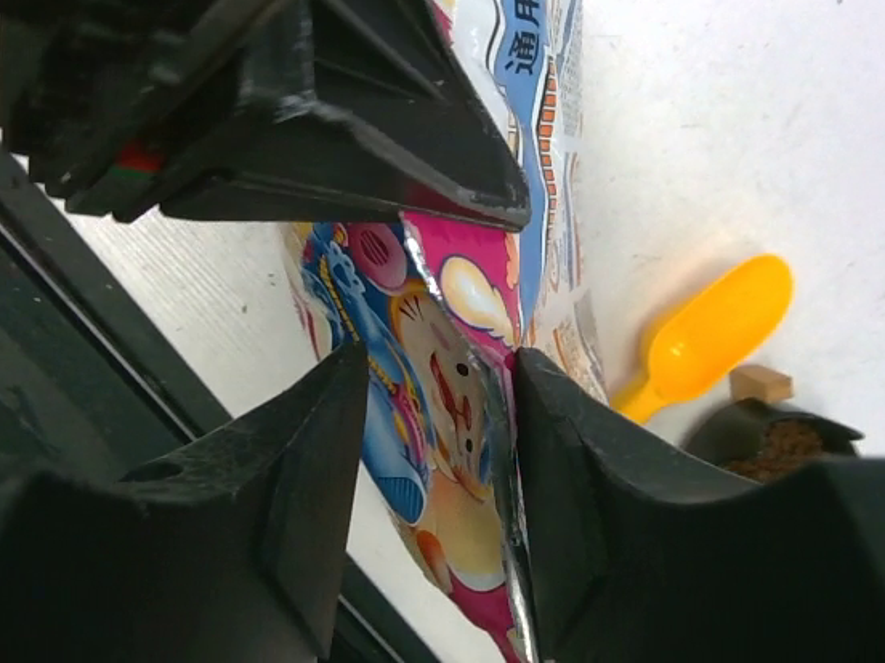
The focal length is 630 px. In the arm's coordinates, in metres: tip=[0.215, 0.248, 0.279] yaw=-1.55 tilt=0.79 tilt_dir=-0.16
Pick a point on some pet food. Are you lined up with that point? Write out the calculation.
Pet food: pixel (776, 449)
Spot straight below the gripper: (371, 265)
Error right in the image ≈ 0.293 m
Error up in the image ≈ -0.138 m
Image right, in the arm's axes = (cos(yaw), sin(yaw)) = (cos(-1.55), sin(-1.55)) = (0.021, -1.000)
Image up, in the arm's axes = (-sin(yaw), cos(yaw)) = (1.000, 0.021)
Move = error right × image right + error up × image up = 0.293 × (0.021, -1.000) + (-0.138) × (1.000, 0.021) = (-0.132, -0.296) m
New position = tip + move = (0.215, 0.248) + (-0.132, -0.296) = (0.083, -0.048) m
Length of the move = √((-0.132)² + (-0.296)²) = 0.324 m
Lined up (within 0.02 m)? 0.324 ≥ 0.02, so no
